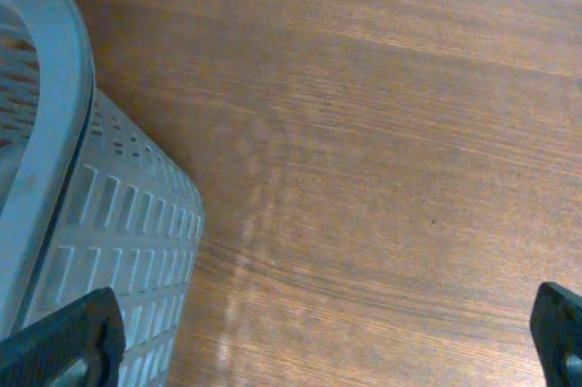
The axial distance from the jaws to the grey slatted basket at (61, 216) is 5.9 cm.
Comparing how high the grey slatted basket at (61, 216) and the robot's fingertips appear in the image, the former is higher.
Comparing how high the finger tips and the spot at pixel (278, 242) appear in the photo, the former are lower.
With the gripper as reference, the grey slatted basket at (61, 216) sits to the left.
